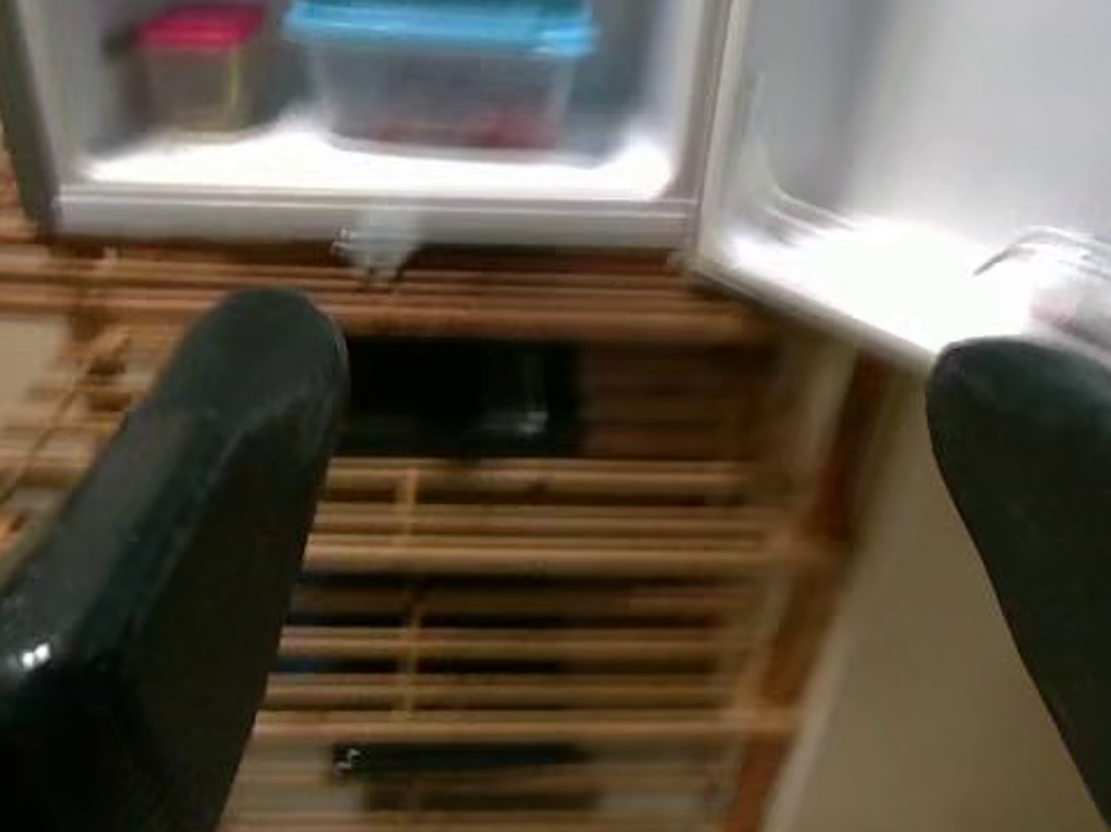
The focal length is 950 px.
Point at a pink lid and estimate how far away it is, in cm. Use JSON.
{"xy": [208, 26], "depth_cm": 57.8}
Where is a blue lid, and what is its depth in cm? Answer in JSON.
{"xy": [386, 12], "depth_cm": 57.7}
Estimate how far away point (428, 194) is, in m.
0.556
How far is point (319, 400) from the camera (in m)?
0.086
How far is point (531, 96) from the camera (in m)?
0.573
